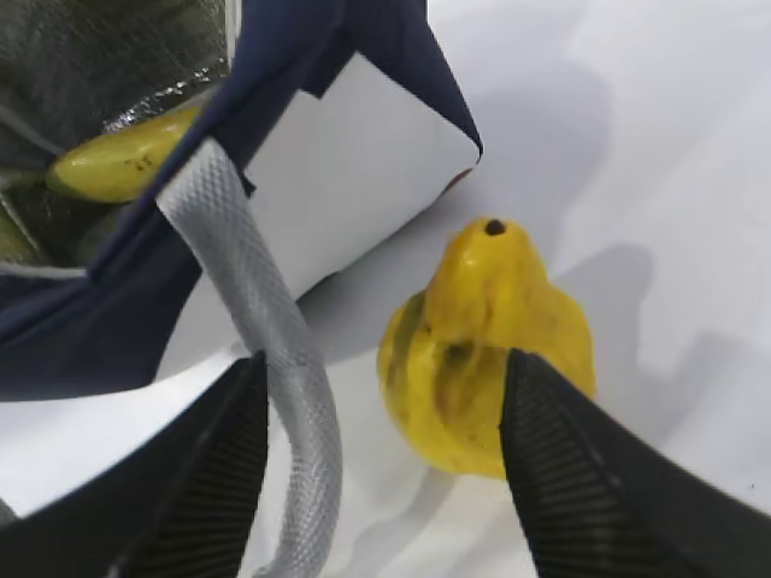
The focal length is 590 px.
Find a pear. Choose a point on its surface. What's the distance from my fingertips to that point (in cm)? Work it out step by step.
Where the fingertips would meet: pixel (382, 390), depth ≈ 12.1 cm
Pear: pixel (483, 343), depth ≈ 17.4 cm
Forward = object depth - fingertip depth = 17.4 - 12.1 = 5.3 cm
Right of the fingertips ≈ 2.9 cm
Down from the fingertips ≈ -0.3 cm
Straight-line distance = sqrt(forward^2 + right^2 + down^2) = sqrt(5.3^2 + 2.9^2 + (-0.3)^2) = 6.0 cm
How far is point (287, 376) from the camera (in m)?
0.149
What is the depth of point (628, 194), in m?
0.283
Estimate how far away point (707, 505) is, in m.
0.069
